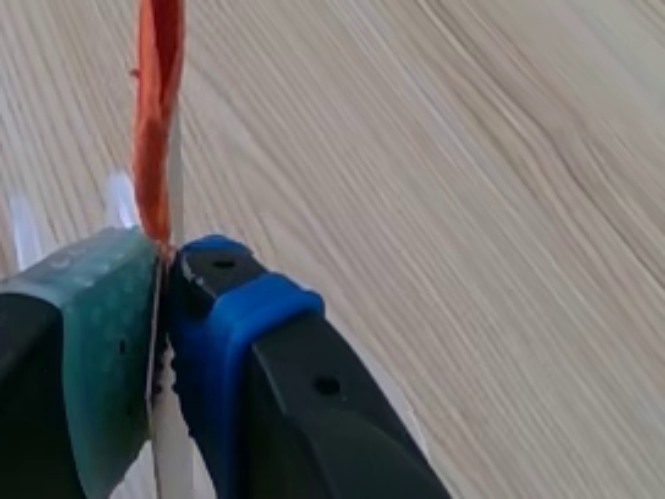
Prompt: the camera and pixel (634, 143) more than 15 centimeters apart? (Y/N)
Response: Y

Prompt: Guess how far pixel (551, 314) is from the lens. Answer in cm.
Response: 29.7 centimeters

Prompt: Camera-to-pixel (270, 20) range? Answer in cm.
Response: 36.3 centimeters

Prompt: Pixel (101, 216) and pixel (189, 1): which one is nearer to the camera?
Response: pixel (101, 216)

